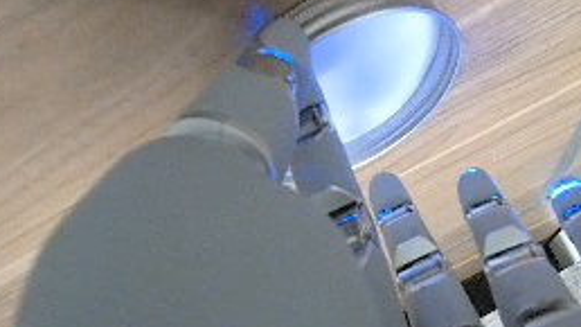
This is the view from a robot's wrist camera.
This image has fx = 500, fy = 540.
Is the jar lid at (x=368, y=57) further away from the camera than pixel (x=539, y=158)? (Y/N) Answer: N
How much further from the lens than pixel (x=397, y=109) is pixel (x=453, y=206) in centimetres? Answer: 16.5 cm
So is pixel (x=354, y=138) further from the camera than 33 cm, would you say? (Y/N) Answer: N
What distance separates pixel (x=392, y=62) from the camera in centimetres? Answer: 18.1 cm
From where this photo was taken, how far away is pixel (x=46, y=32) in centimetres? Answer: 12.7 cm
